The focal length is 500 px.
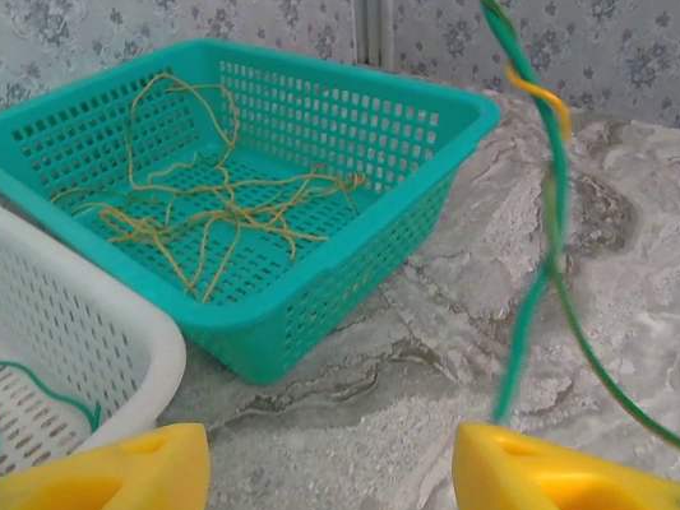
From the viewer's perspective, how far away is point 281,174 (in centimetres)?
48.7

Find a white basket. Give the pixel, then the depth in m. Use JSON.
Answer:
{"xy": [50, 327], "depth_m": 0.278}

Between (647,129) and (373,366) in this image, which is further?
(647,129)

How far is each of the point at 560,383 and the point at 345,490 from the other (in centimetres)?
14.0

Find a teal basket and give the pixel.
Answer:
[292,307]

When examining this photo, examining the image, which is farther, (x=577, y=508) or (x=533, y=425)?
(x=533, y=425)

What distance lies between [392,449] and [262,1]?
523mm

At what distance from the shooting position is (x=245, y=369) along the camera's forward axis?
28.0 cm

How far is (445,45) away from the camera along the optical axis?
693 millimetres

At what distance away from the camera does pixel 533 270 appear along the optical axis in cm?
36.6

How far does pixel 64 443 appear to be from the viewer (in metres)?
0.279

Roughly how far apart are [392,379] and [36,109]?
36.9 cm

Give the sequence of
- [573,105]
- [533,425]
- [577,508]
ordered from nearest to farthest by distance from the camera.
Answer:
1. [577,508]
2. [533,425]
3. [573,105]

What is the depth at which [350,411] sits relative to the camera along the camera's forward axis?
0.948 ft

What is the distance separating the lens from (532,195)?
17.27 inches

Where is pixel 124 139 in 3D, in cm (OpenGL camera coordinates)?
(-20.9, 11.2, -47.8)

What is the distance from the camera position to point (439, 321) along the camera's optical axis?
336 mm

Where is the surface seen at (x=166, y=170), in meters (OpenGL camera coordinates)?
(-0.178, 0.087, -0.507)

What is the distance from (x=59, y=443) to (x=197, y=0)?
444 mm
